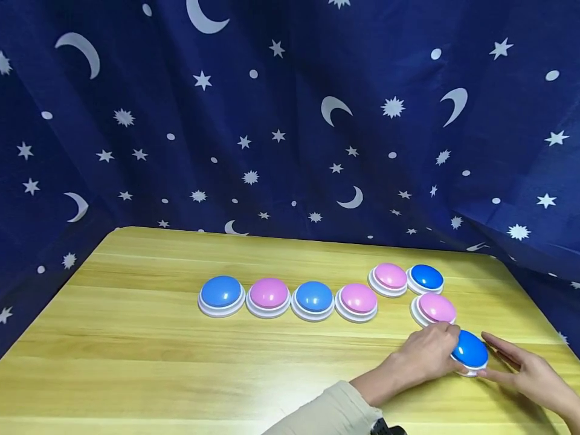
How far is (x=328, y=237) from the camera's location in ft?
2.397

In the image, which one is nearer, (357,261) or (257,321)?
(257,321)

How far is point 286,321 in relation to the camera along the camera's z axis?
52.8 cm

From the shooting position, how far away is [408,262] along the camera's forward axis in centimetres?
67.6

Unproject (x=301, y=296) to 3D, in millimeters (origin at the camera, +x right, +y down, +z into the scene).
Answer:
(23, 174, 551)

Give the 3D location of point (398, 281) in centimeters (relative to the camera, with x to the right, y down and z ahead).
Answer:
(24.3, 15.9, 60.3)

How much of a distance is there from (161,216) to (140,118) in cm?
25.7

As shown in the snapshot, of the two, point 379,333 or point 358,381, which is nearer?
point 358,381

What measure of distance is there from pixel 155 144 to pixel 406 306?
24.41 inches

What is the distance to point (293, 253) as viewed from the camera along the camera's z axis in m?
0.671

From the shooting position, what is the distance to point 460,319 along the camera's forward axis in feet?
1.831

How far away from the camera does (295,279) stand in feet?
1.962

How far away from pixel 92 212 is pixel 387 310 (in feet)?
2.134

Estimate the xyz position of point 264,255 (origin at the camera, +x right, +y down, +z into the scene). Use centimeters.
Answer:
(-5.7, 9.8, 65.1)

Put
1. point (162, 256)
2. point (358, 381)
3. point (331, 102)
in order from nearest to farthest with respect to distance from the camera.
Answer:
point (358, 381) < point (331, 102) < point (162, 256)

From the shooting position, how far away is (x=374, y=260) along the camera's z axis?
0.679 m

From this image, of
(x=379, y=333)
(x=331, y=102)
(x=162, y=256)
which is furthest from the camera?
(x=162, y=256)

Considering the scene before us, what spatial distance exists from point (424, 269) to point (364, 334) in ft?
0.738

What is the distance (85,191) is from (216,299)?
354mm

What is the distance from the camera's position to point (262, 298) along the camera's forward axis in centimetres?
54.7

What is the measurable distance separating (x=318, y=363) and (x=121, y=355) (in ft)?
1.032

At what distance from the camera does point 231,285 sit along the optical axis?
1.799 ft

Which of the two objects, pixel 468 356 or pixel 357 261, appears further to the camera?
pixel 357 261
